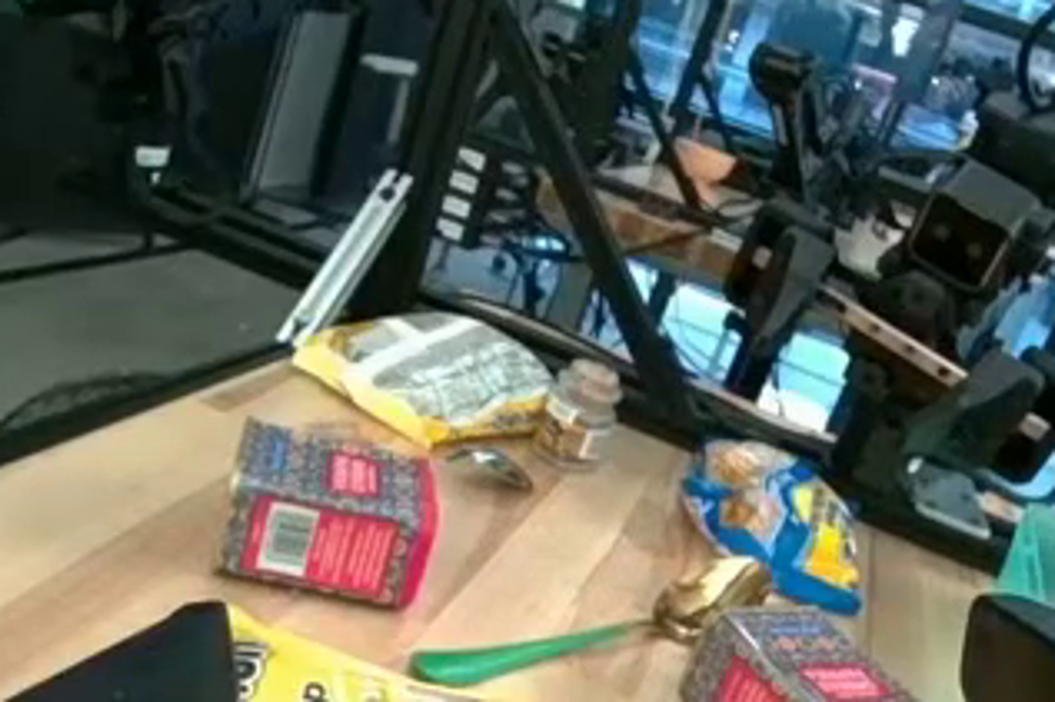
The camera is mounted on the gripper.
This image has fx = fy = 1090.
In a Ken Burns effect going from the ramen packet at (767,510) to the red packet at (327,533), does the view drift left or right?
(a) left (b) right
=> (a) left
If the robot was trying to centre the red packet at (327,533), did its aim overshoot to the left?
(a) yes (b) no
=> (b) no
